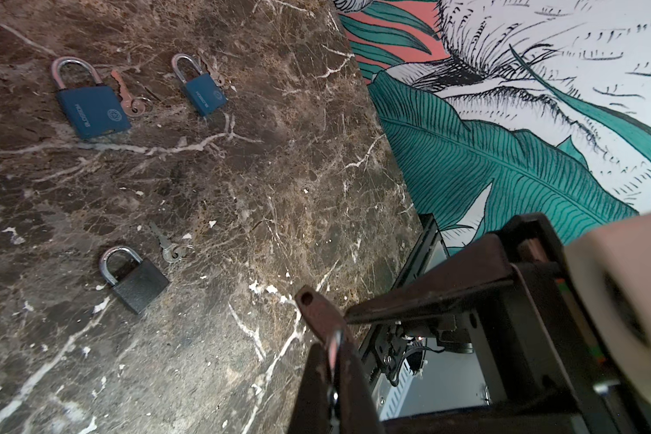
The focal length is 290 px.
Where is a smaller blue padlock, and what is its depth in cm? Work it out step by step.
Location: (200, 89)
Edges: (176, 54), (214, 109)
Apparent size = sqrt((214 - 176)**2 + (109 - 54)**2) = 67 px
Real size ~ 7.0 cm
Distance from the camera = focal length * real size / apparent size = 290 * 7.0 / 67 = 30.3 cm
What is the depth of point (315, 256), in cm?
40.8
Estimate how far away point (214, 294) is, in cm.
29.0
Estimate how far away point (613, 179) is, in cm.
55.4
